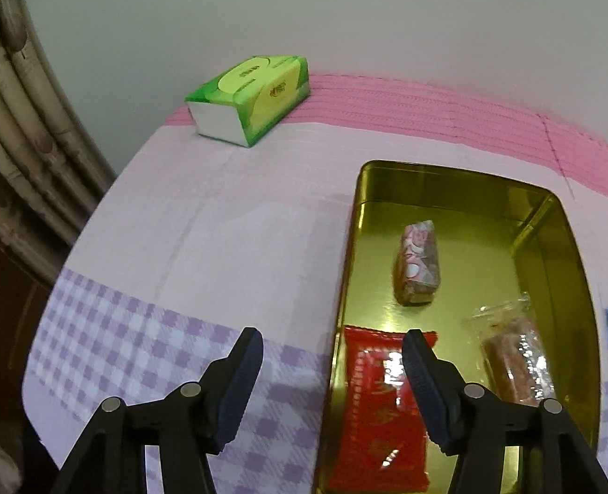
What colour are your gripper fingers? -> My gripper fingers are black.
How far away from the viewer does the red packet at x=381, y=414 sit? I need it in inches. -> 5.5 inches
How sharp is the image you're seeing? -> Slightly soft and grainy
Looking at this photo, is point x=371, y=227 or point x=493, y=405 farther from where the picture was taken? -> point x=371, y=227
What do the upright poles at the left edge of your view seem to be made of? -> Bamboo, by the look of it
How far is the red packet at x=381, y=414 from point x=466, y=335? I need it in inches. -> 3.2 inches
